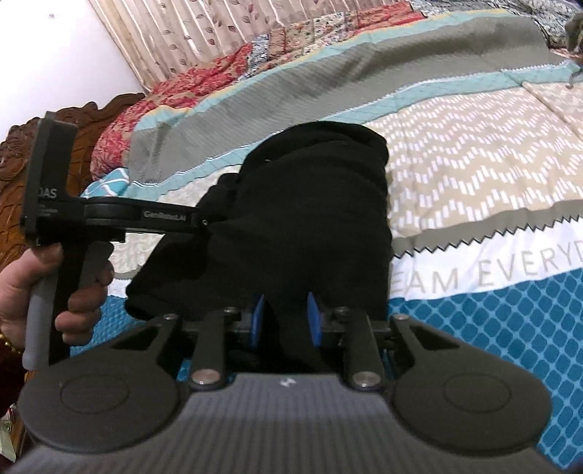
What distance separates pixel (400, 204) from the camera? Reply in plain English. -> The estimated depth of pixel (400, 204) from the camera is 228 mm.
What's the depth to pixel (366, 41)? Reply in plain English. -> Judging by eye, pixel (366, 41) is 501 mm from the camera.
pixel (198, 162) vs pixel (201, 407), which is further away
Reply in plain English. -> Of pixel (198, 162) and pixel (201, 407), the camera is farther from pixel (198, 162).
